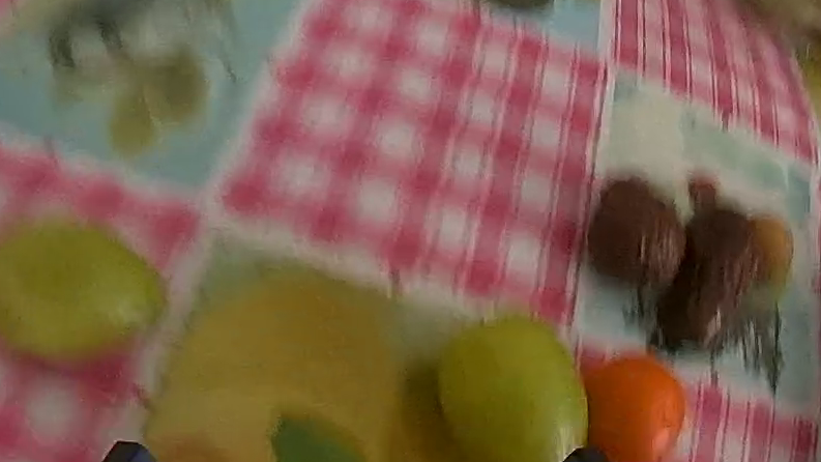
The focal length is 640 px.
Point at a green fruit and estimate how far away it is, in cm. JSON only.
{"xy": [509, 402], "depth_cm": 15.8}
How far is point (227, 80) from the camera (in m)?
0.219
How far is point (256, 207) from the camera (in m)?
0.202
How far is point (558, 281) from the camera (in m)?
0.210
